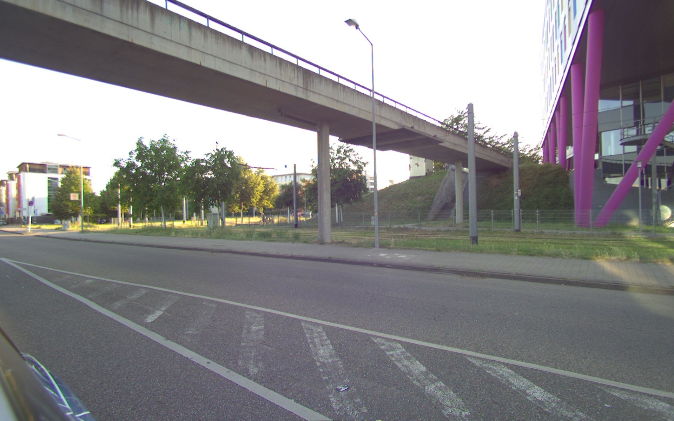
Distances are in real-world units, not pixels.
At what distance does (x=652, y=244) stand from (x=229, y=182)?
73.5 feet

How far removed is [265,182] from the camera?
6075cm

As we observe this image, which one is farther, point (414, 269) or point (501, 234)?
point (501, 234)

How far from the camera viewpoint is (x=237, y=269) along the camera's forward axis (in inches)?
397

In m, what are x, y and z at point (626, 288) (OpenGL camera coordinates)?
(5.94, -1.55, -7.06)

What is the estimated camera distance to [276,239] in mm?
20337

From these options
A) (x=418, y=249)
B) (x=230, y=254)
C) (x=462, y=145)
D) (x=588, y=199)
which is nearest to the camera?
(x=418, y=249)

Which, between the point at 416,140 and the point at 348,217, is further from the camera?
the point at 348,217

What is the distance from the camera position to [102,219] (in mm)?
74234

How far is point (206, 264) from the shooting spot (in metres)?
11.3

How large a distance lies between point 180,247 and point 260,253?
5526 mm

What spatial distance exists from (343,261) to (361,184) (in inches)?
860

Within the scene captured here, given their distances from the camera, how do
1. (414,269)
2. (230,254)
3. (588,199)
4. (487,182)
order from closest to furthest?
(414,269)
(230,254)
(588,199)
(487,182)

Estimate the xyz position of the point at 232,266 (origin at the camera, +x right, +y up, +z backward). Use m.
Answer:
(-3.06, -1.71, -10.79)

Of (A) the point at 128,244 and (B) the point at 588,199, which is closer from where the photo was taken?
(A) the point at 128,244

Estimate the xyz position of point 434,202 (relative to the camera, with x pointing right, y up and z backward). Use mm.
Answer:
(11546, 733, -39447)

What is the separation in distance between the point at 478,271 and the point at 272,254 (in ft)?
24.6

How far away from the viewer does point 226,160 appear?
80.2ft

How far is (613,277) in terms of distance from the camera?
7.68 meters

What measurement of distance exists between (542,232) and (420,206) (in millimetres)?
18930

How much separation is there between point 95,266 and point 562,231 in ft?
79.2

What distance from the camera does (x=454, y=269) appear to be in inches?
366

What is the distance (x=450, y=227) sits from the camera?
27371 mm
